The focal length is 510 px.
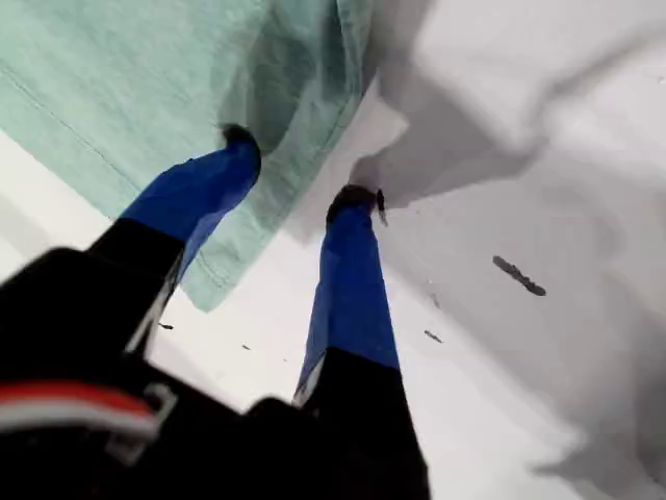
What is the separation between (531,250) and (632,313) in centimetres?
3.0

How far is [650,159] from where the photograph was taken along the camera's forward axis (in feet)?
0.374

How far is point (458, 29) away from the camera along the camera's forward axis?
11.7cm

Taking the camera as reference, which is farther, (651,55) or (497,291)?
(497,291)

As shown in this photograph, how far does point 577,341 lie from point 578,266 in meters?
0.027

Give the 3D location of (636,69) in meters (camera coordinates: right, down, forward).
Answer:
(0.063, -0.037, 0.106)

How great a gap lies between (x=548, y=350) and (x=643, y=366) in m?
0.024

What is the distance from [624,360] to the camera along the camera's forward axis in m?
0.145

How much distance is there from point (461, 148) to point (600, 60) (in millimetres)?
36

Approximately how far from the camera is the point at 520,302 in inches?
5.93

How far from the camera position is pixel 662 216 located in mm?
119

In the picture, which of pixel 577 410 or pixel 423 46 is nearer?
pixel 423 46

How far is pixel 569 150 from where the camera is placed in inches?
4.73

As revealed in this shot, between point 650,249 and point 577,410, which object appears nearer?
point 650,249

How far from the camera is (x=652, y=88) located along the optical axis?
10.6 centimetres

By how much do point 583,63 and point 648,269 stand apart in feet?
0.177

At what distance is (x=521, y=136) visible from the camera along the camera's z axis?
0.123 m

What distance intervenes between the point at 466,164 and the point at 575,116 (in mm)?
28

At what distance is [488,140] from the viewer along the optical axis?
0.127 metres

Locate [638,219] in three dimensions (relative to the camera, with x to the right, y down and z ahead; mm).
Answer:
(73, -7, 122)

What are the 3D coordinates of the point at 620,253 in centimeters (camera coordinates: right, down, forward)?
(7.2, 0.1, 12.8)
